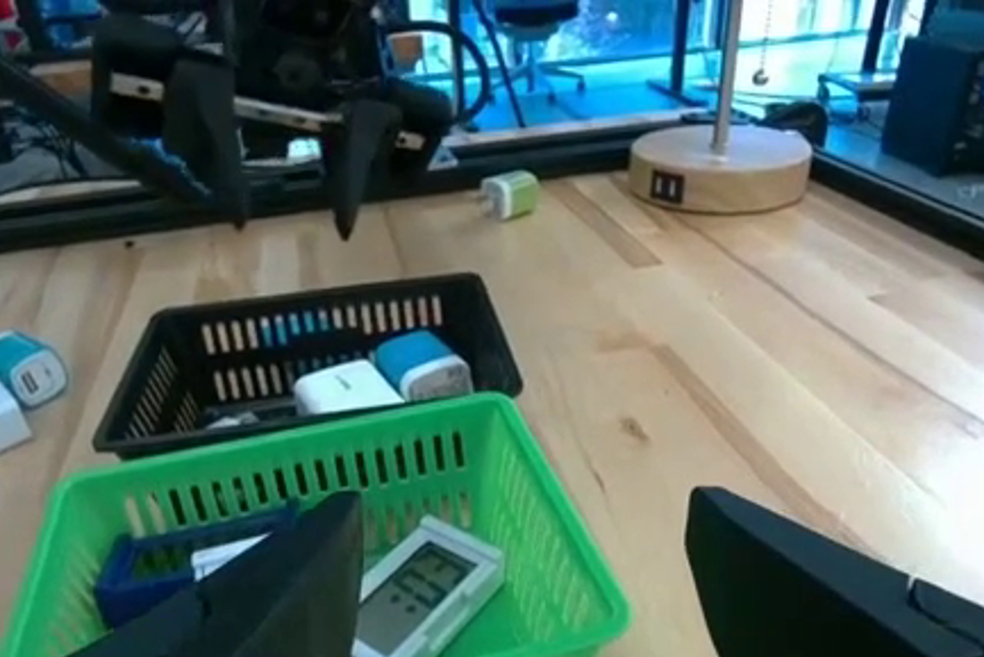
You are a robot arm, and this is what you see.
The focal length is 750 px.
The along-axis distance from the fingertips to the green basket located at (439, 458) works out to 0.149 meters.
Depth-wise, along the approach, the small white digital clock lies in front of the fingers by 0.116 meters.
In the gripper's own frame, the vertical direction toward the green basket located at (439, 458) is down.
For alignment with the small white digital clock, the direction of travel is left.
